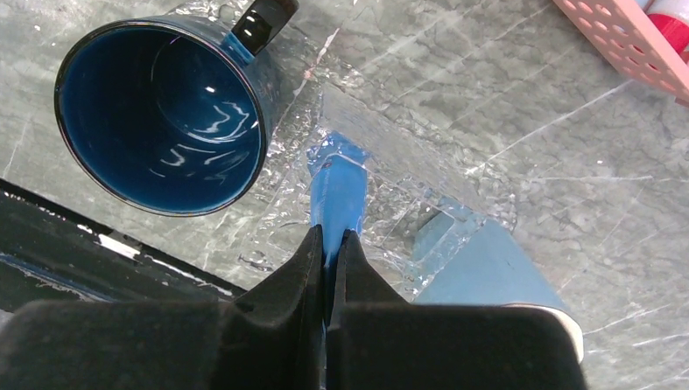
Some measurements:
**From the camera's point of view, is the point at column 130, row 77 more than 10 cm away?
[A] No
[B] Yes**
B

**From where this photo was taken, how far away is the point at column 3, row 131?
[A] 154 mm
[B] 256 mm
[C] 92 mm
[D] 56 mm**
B

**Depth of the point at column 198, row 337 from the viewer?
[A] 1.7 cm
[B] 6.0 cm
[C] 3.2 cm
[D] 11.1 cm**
C

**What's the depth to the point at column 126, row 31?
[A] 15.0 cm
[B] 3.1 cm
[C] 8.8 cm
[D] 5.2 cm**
A

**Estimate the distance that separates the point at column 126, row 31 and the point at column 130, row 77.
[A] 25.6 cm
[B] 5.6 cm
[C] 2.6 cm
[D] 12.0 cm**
B

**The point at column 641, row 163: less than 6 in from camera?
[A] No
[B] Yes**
A

